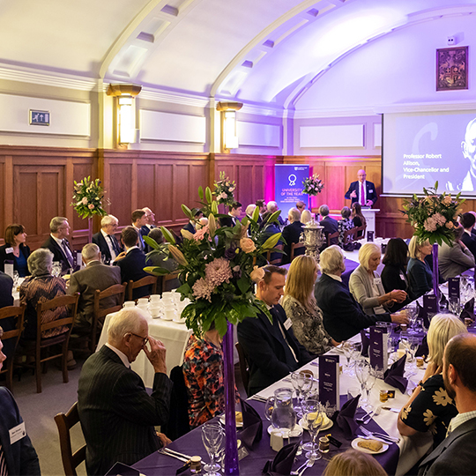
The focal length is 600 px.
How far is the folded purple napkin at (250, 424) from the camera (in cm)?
289.5
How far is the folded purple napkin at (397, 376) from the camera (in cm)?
365.1
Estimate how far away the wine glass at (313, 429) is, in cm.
275.4
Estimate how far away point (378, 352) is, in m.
3.73
